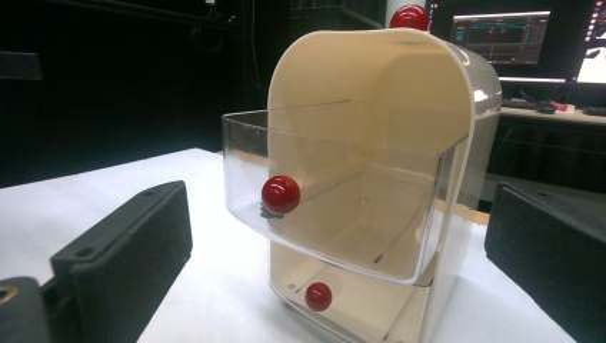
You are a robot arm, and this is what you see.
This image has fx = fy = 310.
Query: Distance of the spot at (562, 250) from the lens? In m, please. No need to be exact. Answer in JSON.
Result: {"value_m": 0.07}
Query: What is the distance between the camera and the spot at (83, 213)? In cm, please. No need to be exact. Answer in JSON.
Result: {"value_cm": 40}
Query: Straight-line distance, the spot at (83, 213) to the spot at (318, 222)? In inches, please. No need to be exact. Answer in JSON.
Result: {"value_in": 15}
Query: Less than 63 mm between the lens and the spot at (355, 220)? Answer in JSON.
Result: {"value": false}
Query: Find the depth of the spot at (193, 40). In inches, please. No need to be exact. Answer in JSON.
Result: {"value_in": 54}
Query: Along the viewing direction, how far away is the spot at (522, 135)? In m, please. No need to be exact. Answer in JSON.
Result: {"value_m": 1.71}
